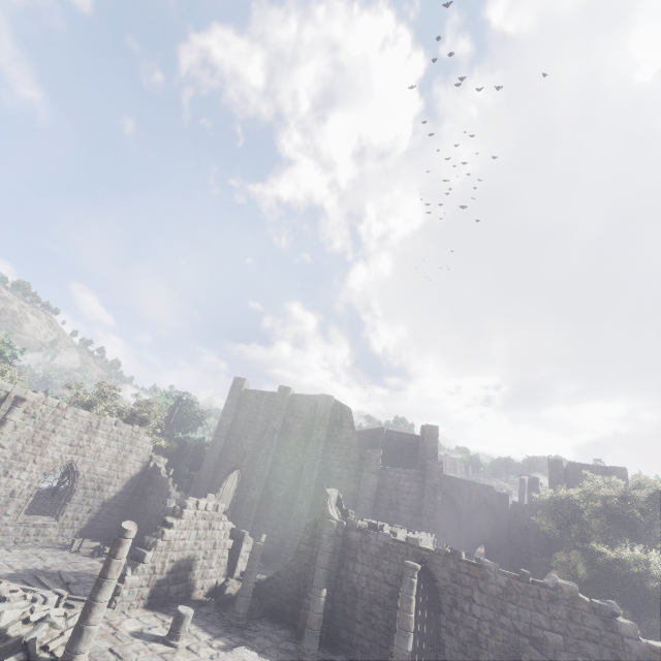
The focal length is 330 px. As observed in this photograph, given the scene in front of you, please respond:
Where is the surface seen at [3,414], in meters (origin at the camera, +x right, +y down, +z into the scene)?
(-16.33, 4.21, 16.52)

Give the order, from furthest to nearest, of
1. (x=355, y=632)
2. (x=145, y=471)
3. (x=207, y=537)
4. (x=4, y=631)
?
(x=145, y=471), (x=207, y=537), (x=355, y=632), (x=4, y=631)

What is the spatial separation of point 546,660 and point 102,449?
2408 centimetres

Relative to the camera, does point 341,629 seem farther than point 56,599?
Yes

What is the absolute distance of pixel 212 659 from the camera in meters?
10.9

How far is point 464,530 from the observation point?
32875mm

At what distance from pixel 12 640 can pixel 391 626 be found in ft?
41.3

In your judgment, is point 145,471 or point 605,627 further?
point 145,471

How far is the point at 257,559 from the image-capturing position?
14844 millimetres

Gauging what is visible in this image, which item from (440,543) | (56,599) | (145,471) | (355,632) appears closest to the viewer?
(56,599)

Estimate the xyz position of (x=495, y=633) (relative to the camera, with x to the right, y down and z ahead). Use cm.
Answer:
(614, 1131, 1233)

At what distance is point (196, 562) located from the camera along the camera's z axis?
15500 mm

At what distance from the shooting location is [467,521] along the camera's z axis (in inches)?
1309

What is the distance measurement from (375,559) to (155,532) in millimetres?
9768

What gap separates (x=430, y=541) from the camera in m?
23.3

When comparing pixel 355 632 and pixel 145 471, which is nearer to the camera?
pixel 355 632

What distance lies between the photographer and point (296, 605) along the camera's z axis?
1546cm

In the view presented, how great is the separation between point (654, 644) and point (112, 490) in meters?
26.1

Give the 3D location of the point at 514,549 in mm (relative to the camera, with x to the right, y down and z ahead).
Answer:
(17597, 20949, 31547)

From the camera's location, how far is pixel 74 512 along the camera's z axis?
63.8 feet

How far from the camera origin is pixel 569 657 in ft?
37.1

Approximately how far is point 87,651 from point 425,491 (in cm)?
2255

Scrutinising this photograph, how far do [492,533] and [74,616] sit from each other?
34680mm
